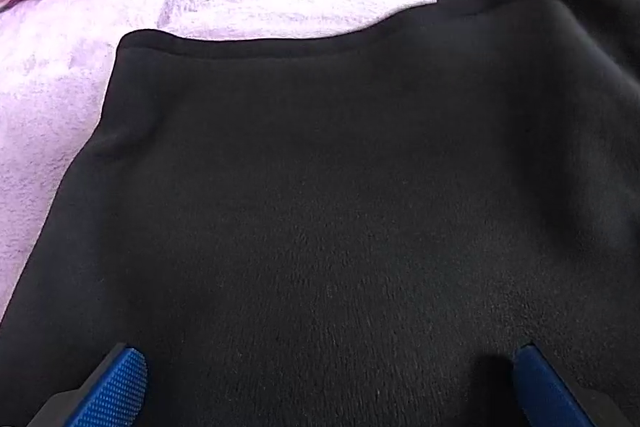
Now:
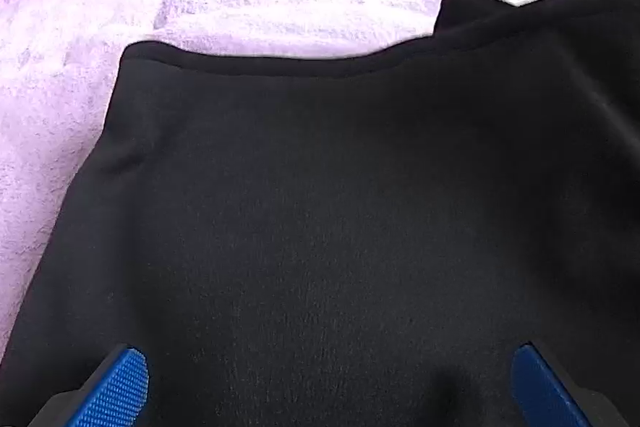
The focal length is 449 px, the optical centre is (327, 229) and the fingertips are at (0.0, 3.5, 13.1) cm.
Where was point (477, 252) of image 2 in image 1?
[489, 212]
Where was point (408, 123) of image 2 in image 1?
[408, 86]
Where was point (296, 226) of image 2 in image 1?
[291, 195]
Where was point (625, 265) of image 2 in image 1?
out of view
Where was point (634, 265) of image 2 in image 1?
out of view
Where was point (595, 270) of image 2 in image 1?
[620, 224]
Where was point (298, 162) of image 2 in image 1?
[293, 131]
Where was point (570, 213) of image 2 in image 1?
[588, 166]
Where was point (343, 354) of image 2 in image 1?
[338, 324]
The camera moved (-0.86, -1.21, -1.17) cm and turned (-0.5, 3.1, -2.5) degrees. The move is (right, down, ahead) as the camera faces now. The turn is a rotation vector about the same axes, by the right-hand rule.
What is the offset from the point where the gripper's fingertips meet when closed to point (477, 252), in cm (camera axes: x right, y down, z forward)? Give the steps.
In image 1: (489, 212)
Lens distortion: small
Corrected for the turn = (489, 212) rotated by (0.5, -3.1, 2.5) degrees = (463, 215)
Shift in y = 215 − 252 = -37 px
Pixels from centre = 215 − 229 = -14 px
Depth = (focal length × move down − pixels from centre × move ahead) ÷ shift = (449 × (-1.21) − (-14) × (-1.17)) ÷ (-37) = (-543.29 − 16.38) ÷ (-37) = -559.67 ÷ (-37) = 15.1 cm
Right of the camera ≈ 5.3 cm
Down from the camera ≈ 0.8 cm
Offset = (right, down, depth) − fingertips = (5.3, 0.8, 15.1) − (0.0, 3.5, 13.1) = (5.3, -2.7, 2.0) cm
Between the fingers? no
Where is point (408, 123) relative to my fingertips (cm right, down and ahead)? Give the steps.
In image 1: (408, 86)
Lens distortion: too large to triangulate
Depth ≈ 19.1 cm
Right of the camera ≈ 3.6 cm
Down from the camera ≈ -4.7 cm
Offset = (right, down, depth) − fingertips = (3.6, -4.7, 19.1) − (0.0, 3.5, 13.1) = (3.6, -8.2, 6.0) cm
Between the fingers? no
